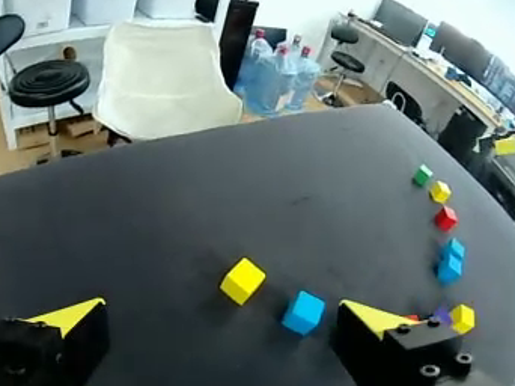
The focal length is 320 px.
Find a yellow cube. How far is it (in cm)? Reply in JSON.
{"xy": [244, 279], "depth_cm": 30.2}
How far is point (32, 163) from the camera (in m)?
1.360
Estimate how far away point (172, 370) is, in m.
0.249
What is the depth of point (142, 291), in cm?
29.7
